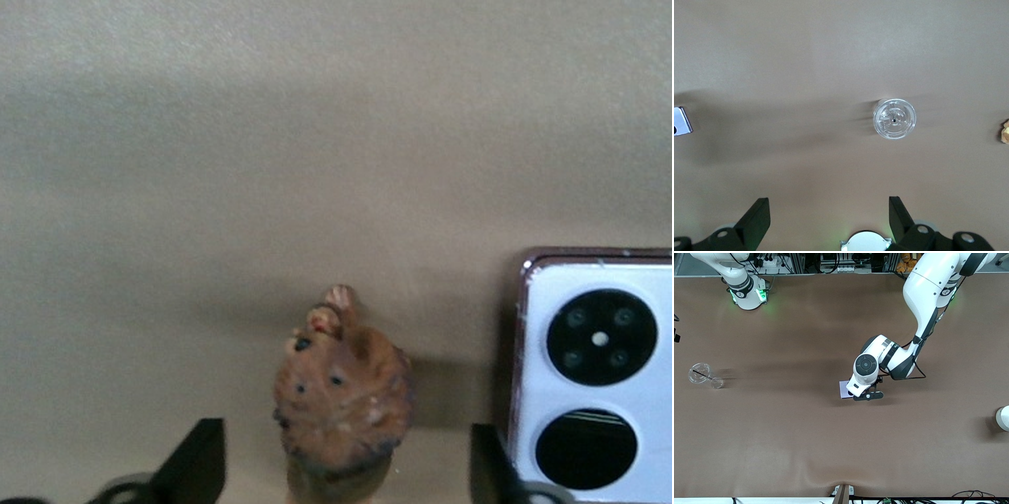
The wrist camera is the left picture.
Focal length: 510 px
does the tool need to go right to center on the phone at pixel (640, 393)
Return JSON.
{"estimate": true}
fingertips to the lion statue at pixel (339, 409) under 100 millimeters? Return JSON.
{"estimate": true}
